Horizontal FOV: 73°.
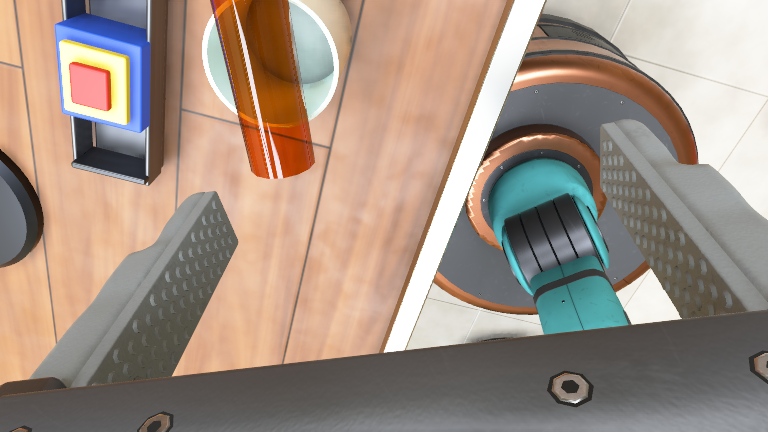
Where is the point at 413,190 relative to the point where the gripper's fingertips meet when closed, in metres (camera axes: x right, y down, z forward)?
(0.021, -0.015, 0.313)

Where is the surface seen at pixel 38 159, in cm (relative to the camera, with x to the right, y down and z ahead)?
(-31.6, -5.2, 47.1)

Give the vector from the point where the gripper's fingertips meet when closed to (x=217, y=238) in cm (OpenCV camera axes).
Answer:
(-5.5, 1.5, 0.0)

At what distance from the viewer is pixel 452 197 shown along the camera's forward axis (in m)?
0.444

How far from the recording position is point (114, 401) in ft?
0.230

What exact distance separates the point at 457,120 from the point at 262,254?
234mm

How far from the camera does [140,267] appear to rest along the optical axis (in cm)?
12.4

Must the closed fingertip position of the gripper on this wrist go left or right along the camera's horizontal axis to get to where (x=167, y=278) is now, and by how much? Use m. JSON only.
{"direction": "left", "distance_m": 0.058}

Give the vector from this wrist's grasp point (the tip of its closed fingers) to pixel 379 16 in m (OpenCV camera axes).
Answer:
(-0.009, -0.142, 0.236)

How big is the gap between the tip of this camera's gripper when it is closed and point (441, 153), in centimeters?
29.9

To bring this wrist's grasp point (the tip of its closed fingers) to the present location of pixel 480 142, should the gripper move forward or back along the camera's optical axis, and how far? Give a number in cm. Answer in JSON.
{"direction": "forward", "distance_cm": 26.3}

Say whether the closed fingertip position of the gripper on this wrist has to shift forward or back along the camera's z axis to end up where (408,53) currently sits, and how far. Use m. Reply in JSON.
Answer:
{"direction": "forward", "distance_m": 0.249}

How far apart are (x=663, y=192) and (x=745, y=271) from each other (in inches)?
1.08

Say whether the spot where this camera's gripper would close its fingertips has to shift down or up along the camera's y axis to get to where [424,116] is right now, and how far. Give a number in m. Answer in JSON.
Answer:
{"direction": "up", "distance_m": 0.074}

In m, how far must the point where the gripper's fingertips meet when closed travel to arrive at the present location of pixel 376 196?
0.319

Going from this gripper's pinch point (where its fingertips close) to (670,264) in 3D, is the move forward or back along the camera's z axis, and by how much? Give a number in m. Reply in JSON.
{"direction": "back", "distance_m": 0.048}

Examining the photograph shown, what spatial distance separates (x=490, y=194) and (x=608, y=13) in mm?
635

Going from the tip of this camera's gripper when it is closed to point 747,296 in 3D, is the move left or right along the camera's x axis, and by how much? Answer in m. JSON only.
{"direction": "right", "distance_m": 0.050}

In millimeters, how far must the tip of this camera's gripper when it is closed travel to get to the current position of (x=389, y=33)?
275

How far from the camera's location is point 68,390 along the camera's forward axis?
0.074 meters
